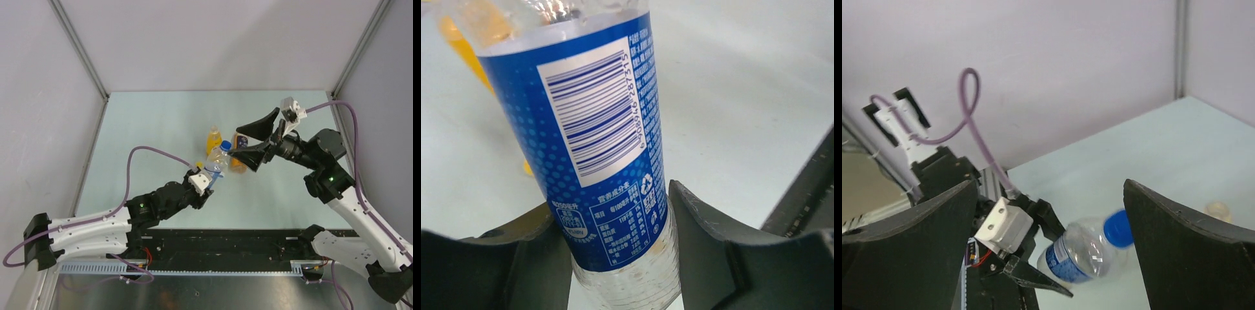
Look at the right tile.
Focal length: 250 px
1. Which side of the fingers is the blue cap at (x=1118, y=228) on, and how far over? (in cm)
It's 5.8 cm right.
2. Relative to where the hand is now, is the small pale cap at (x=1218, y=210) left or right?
Looks like right.
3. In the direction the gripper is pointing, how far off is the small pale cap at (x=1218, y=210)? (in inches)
2.6 in from the fingertips.
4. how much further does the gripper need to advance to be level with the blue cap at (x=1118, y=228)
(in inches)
0.2 in more.
